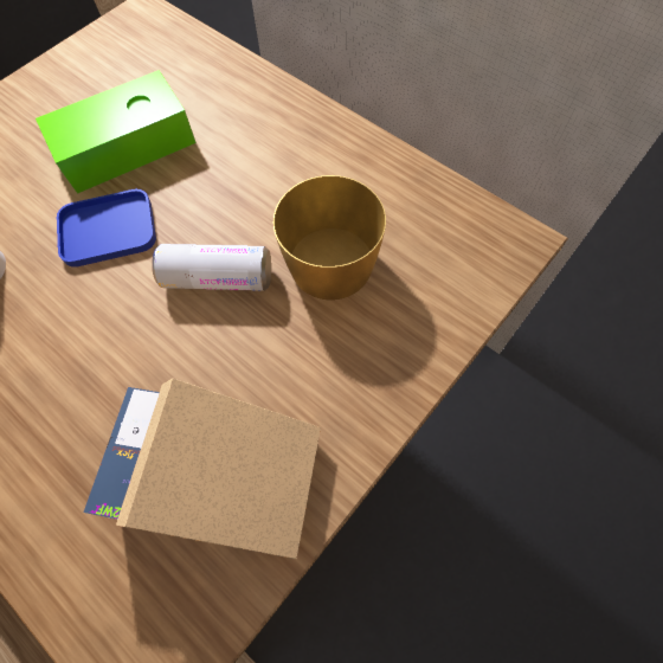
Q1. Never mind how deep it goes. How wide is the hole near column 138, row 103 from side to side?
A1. About 3.3 cm

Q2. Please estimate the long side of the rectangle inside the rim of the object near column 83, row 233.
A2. About 11.5 cm

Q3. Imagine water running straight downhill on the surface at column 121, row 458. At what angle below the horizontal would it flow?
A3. About 0°

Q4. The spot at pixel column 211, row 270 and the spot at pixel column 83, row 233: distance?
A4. About 21.2 cm

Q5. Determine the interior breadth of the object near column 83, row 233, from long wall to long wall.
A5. About 8.9 cm

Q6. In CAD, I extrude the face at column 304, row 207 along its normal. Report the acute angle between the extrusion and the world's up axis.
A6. About 84°

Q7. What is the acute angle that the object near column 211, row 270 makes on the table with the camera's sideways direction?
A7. About 2°

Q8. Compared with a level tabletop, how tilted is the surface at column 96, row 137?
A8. About 1°

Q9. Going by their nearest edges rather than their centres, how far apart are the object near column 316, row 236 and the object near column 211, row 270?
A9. About 1.6 cm

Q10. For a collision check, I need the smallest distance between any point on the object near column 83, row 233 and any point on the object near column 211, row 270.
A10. About 3.6 cm

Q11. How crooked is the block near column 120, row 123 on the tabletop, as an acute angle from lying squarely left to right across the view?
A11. About 30°

